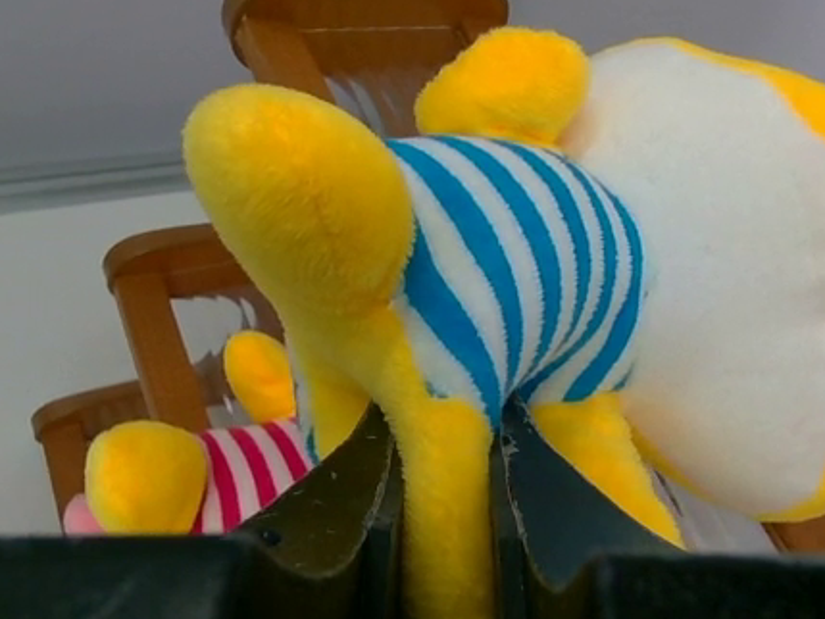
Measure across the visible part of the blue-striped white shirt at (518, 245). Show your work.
Real size ≈ 4.5 cm
Endpoints: (514, 143), (526, 402)
Size in the image = √((526 - 514)² + (402 - 143)²) = 259 px
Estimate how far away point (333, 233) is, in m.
0.094
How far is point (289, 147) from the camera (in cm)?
8.9
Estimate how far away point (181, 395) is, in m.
0.304
